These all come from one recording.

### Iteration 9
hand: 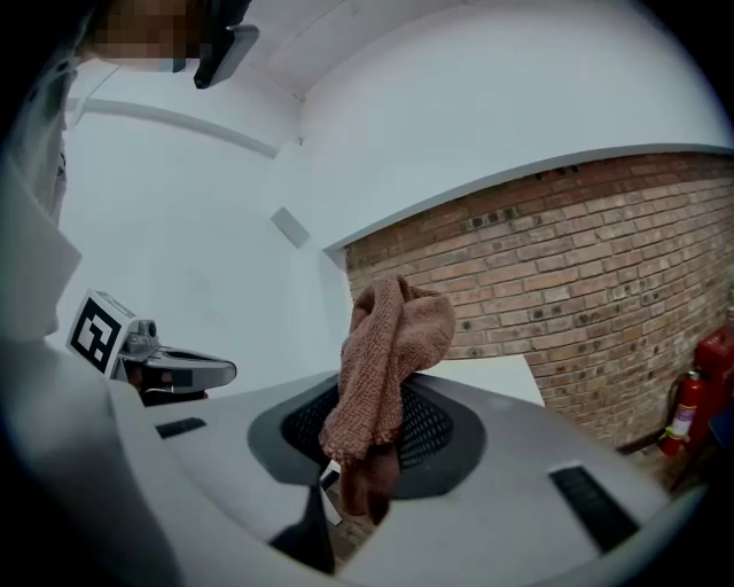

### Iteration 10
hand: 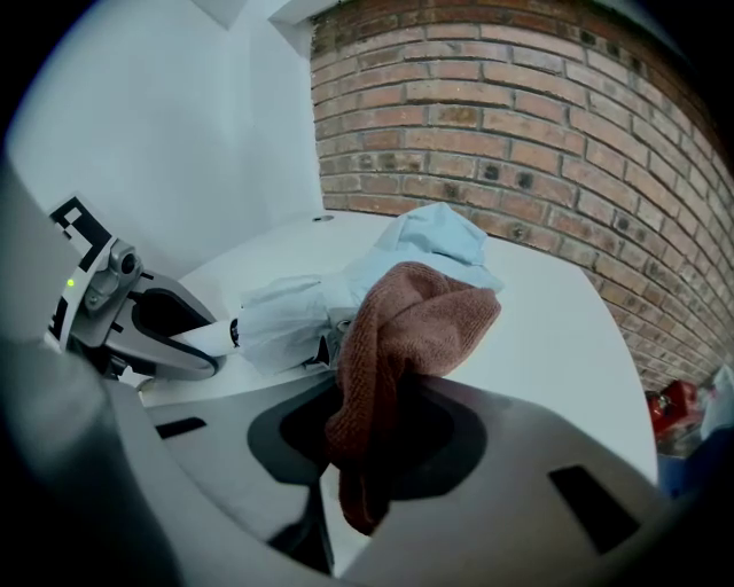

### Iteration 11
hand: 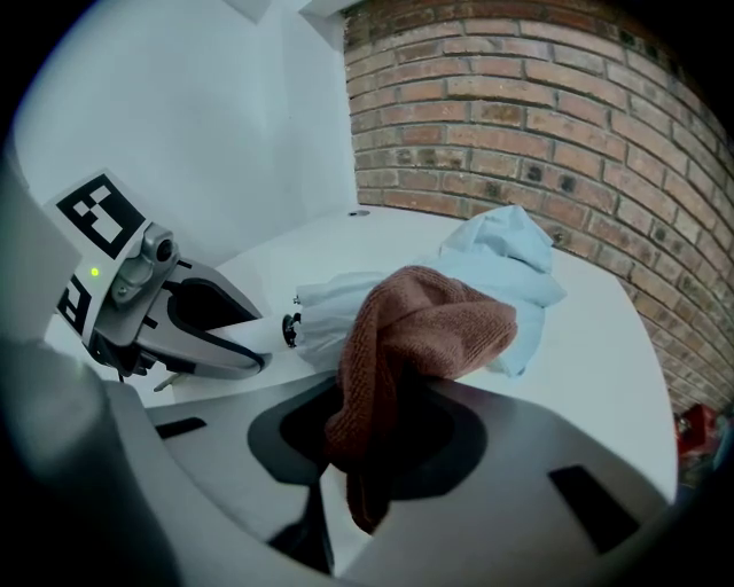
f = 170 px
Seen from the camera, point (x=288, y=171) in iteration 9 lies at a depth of 911 mm.
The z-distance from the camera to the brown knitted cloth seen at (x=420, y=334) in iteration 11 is 85 mm.
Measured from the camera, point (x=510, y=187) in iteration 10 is 298 mm away.
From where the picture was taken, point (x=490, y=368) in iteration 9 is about 547 mm away.
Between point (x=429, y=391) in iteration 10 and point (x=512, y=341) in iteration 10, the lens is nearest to point (x=429, y=391) in iteration 10.
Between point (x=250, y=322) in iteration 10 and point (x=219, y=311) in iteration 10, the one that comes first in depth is point (x=250, y=322) in iteration 10.
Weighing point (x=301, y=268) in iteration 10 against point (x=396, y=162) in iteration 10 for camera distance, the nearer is point (x=301, y=268) in iteration 10.
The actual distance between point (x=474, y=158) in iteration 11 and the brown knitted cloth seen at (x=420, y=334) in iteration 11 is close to 459 mm.
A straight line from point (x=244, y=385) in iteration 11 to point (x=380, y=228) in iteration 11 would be 374 mm long.
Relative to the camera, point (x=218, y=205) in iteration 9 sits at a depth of 671 mm.
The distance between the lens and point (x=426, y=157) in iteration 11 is 382 mm.
